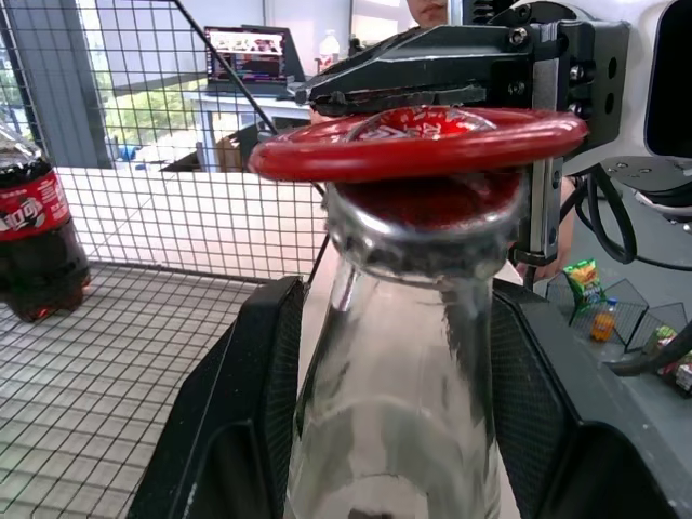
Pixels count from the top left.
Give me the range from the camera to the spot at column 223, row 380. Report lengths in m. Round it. 0.07
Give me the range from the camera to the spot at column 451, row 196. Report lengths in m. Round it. 0.07
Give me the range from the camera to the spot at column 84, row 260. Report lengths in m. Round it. 0.32
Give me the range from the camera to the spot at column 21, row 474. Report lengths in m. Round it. 0.20
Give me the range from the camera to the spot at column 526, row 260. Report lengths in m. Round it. 0.13
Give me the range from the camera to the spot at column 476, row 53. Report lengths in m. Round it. 0.10
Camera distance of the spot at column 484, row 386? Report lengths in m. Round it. 0.08
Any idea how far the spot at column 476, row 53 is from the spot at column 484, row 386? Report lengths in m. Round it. 0.08
